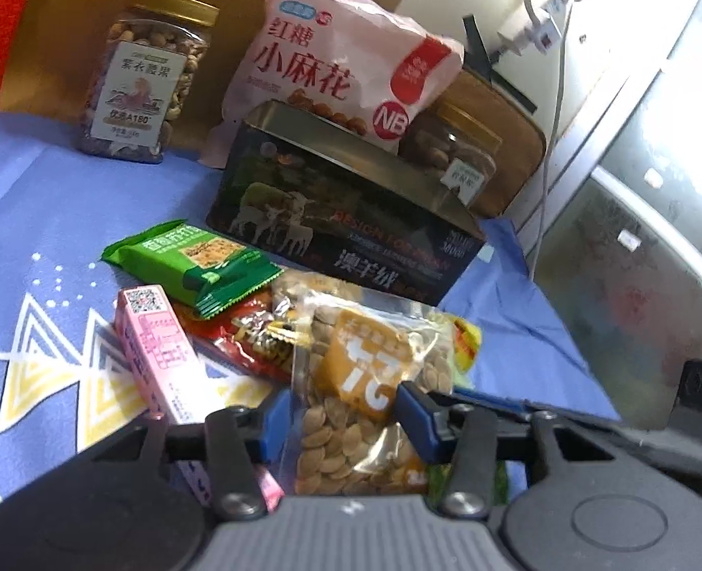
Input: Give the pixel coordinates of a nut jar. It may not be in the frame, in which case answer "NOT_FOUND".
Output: (149, 81)
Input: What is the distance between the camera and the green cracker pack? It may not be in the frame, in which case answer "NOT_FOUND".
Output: about 7.1 in
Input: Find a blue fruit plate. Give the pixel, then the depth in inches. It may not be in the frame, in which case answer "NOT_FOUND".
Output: NOT_FOUND
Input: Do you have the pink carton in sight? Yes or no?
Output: yes
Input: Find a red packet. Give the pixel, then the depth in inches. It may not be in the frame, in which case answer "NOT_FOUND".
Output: (246, 340), 7.3 in
